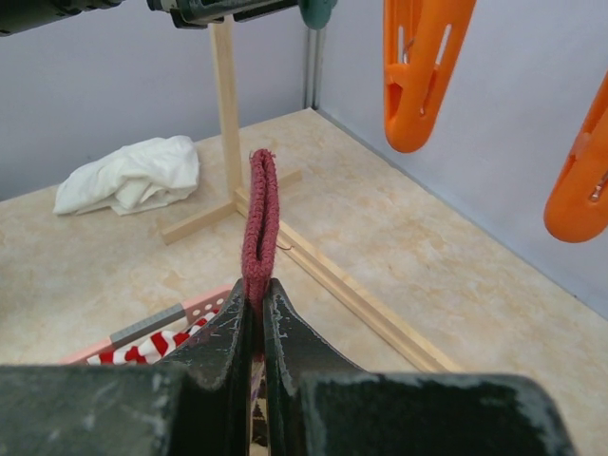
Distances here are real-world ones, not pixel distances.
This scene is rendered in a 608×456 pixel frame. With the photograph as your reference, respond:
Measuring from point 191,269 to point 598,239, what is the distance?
0.55 meters

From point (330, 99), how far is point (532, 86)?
0.46 meters

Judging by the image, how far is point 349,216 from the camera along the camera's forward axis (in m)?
0.69

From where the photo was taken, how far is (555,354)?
52.1 centimetres

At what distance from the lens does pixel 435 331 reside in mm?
535

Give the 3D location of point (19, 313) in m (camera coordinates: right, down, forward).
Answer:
(-0.380, 0.113, 0.515)

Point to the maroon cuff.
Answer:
(260, 210)

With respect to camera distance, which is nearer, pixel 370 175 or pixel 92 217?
pixel 92 217

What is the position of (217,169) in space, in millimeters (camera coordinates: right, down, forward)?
(-165, -110, 766)

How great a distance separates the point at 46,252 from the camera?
595 mm

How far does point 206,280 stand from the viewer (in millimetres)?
572

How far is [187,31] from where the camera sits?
74.5 cm

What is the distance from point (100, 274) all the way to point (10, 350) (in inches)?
5.67

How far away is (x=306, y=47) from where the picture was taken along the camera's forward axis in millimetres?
910

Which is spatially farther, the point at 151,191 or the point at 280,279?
the point at 151,191

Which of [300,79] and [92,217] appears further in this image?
[300,79]

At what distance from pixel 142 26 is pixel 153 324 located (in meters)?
0.55

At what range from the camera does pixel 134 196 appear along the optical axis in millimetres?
651
